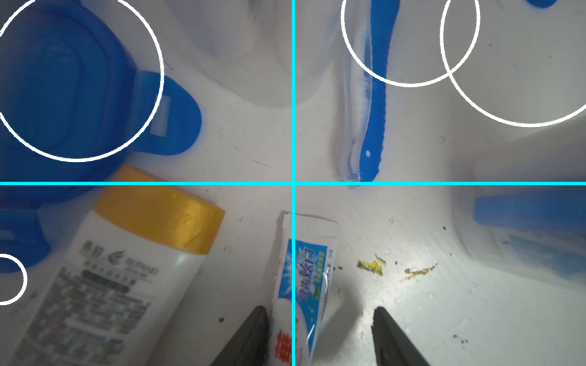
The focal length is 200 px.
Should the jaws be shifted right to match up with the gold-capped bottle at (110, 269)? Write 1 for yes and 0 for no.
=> 0
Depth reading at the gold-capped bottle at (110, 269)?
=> approx. 6.6 cm
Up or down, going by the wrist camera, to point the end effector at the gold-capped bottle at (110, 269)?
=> up
